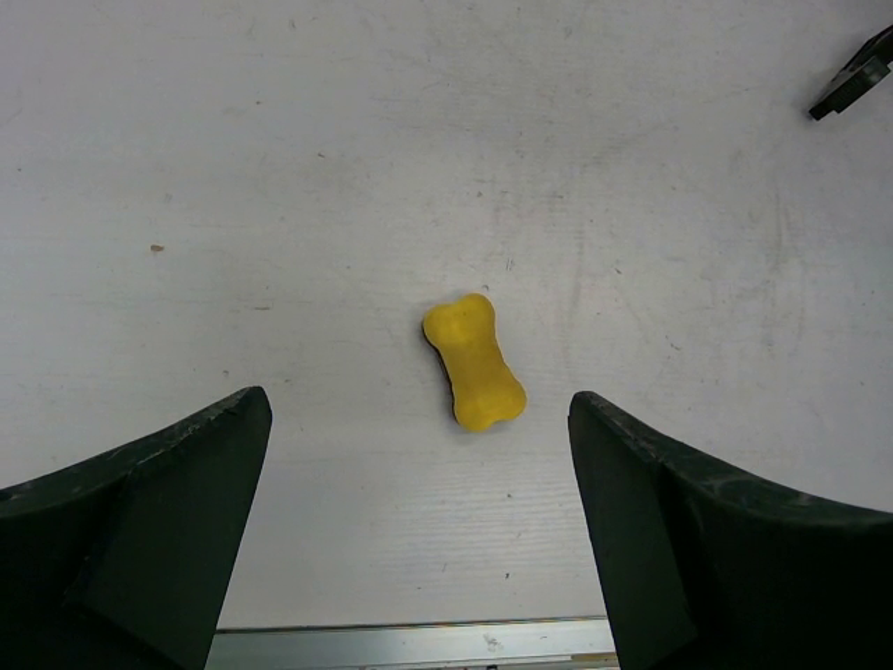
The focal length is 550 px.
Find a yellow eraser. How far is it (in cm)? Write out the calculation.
Pixel: (461, 328)
Edge pixels: (452, 303), (496, 421)
Span in pixels = sqrt((496 - 452)^2 + (421 - 303)^2) = 126 px
Actual span: about 6.8 cm
Distance from the camera = focal length * actual span / span in pixels = 550 * 6.8 / 126 = 29.7 cm
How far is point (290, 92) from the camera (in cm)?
31.8
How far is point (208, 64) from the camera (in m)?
0.315
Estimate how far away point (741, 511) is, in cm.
6.8
